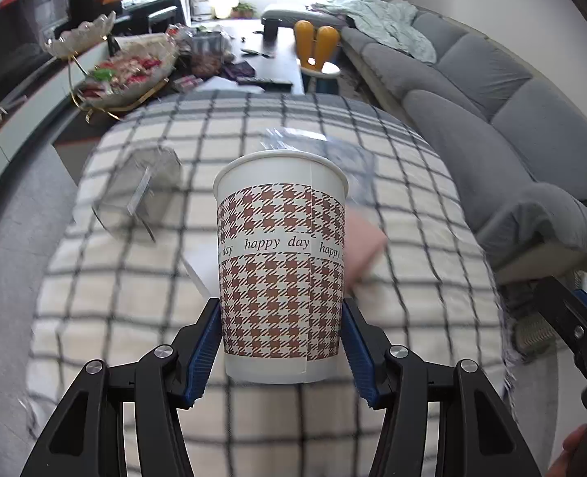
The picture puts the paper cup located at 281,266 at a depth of 9.3 centimeters.
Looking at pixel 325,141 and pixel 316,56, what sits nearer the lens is pixel 325,141.
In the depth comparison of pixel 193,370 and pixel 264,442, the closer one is pixel 193,370.
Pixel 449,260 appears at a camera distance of 28.1 centimeters.
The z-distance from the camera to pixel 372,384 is 6.7 centimeters.
